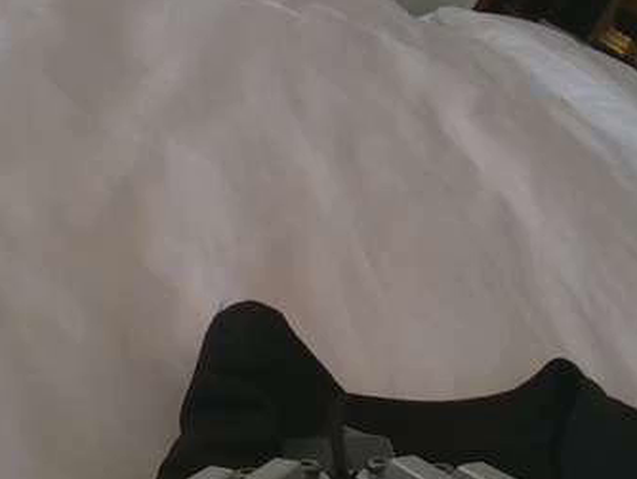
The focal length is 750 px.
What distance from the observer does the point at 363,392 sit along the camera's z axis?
292 mm

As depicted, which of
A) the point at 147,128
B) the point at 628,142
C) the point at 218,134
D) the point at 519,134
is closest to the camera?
the point at 147,128

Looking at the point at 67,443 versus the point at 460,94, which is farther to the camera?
the point at 460,94

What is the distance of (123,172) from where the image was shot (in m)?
0.334

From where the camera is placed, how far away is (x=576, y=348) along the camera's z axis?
41.6 cm

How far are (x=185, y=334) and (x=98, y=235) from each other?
0.054 metres

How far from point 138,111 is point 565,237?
1.054 ft

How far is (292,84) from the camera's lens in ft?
1.820

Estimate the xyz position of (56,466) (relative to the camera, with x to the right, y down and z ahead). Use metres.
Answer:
(-0.068, 0.059, 0.191)

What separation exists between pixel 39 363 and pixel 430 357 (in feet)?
0.590

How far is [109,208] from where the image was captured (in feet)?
0.999

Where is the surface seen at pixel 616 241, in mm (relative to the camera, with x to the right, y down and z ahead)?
(232, 2, 593)

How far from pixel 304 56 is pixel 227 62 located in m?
0.118

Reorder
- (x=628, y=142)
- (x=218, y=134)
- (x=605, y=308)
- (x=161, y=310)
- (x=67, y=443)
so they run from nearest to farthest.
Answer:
(x=67, y=443) < (x=161, y=310) < (x=218, y=134) < (x=605, y=308) < (x=628, y=142)

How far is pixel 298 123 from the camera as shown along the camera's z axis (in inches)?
19.60

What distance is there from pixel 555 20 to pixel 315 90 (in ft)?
10.118

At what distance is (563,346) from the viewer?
411 mm

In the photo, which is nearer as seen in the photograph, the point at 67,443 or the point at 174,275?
the point at 67,443

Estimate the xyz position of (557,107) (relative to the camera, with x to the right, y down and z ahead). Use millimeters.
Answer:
(332, -182, 1067)

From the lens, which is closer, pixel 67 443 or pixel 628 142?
pixel 67 443

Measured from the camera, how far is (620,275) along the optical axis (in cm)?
54.0

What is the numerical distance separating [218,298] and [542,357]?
0.183 m

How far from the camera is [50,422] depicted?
0.200 meters
